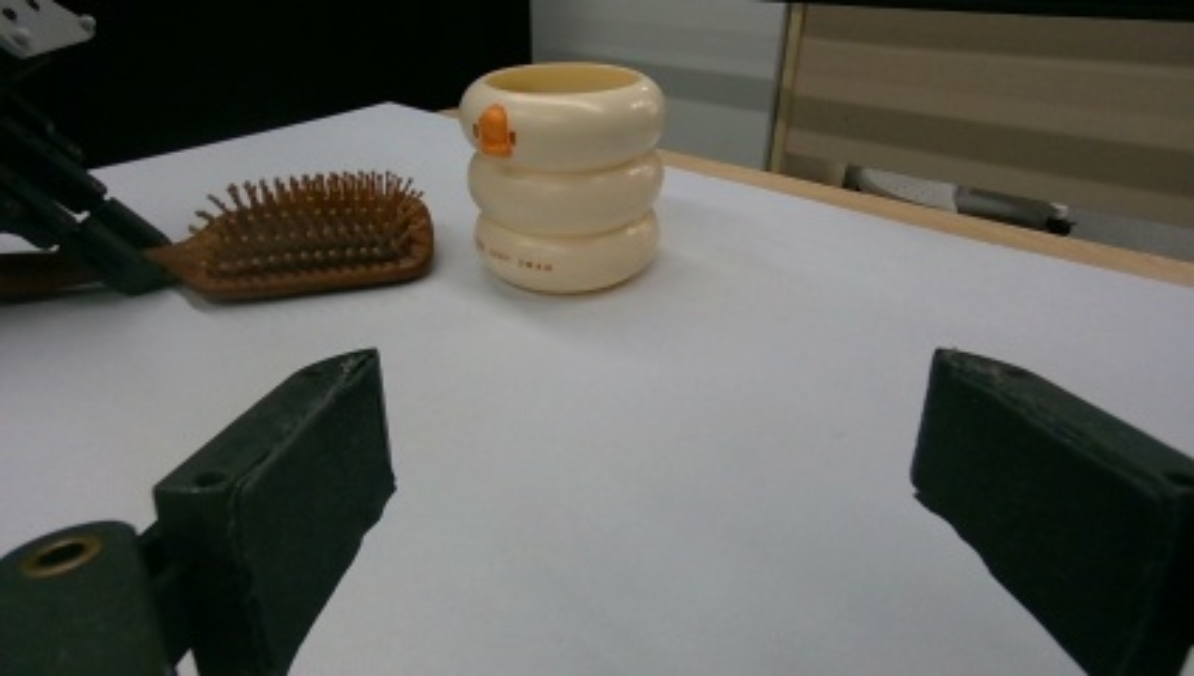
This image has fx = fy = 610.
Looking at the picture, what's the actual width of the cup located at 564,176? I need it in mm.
98 millimetres

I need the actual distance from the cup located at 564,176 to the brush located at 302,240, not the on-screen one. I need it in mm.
145 millimetres

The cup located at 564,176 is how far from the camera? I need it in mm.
285 millimetres

